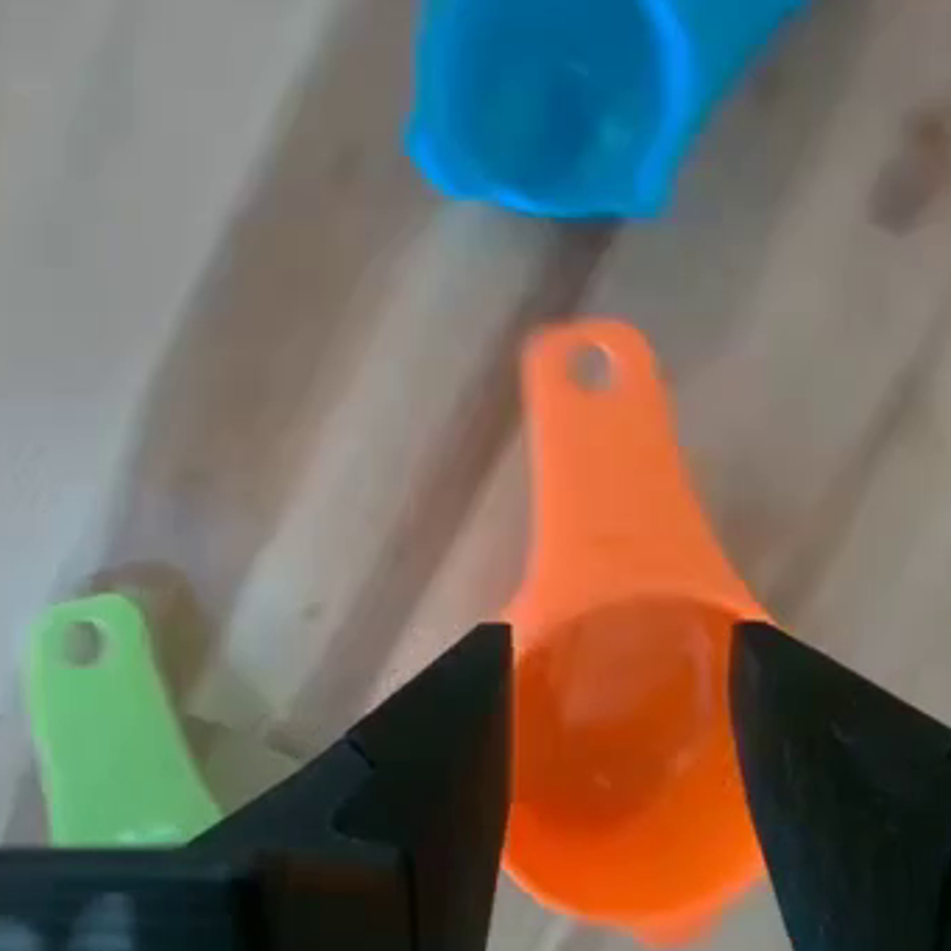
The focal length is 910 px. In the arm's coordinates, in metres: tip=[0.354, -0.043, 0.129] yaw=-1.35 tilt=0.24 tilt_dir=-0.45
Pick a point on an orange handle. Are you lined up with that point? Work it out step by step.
Orange handle: pixel (620, 534)
Going straight down, the gripper lands at: (536, 534)
Error right in the picture ≈ 0.018 m
Error up in the picture ≈ 0.000 m
Picture right, in the arm's axes = (cos(yaw), sin(yaw)) = (cos(-1.35), sin(-1.35)) = (0.219, -0.976)
Picture up, in the arm's axes = (-sin(yaw), cos(yaw)) = (0.976, 0.219)
Move = error right * picture right + error up * picture up = 0.018 * (0.219, -0.976) + 0.000 * (0.976, 0.219) = (0.004, -0.018) m
New position = tip + move = (0.354, -0.043) + (0.004, -0.018) = (0.358, -0.061) m
Length of the move = sqrt(0.004^2 + (-0.018)^2) = 0.018 m
Lined up (within 0.02 m)? 0.018 < 0.02, so yes
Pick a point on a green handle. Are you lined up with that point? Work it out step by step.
Green handle: pixel (126, 793)
Going straight down, the gripper lands at: (536, 534)
Error right in the picture ≈ -0.096 m
Error up in the picture ≈ -0.064 m
Picture right, in the arm's axes = (cos(yaw), sin(yaw)) = (cos(-1.35), sin(-1.35)) = (0.219, -0.976)
Picture up, in the arm's axes = (-sin(yaw), cos(yaw)) = (0.976, 0.219)
Move = error right * picture right + error up * picture up = -0.096 * (0.219, -0.976) + (-0.064) * (0.976, 0.219) = (-0.083, 0.080) m
New position = tip + move = (0.354, -0.043) + (-0.083, 0.080) = (0.271, 0.037) m
Length of the move = sqrt((-0.083)^2 + 0.080^2) = 0.115 m
Lined up (within 0.02 m)? 0.115 >= 0.02, so no
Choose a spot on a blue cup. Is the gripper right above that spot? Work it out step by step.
Blue cup: pixel (573, 87)
Going straight down, the gripper lands at: (536, 534)
Error right in the picture ≈ 0.016 m
Error up in the picture ≈ 0.104 m
Picture right, in the arm's axes = (cos(yaw), sin(yaw)) = (cos(-1.35), sin(-1.35)) = (0.219, -0.976)
Picture up, in the arm's axes = (-sin(yaw), cos(yaw)) = (0.976, 0.219)
Move = error right * picture right + error up * picture up = 0.016 * (0.219, -0.976) + 0.104 * (0.976, 0.219) = (0.105, 0.007) m
New position = tip + move = (0.354, -0.043) + (0.105, 0.007) = (0.459, -0.036) m
Length of the move = sqrt(0.105^2 + 0.007^2) = 0.105 m
Lined up (within 0.02 m)? 0.105 >= 0.02, so no
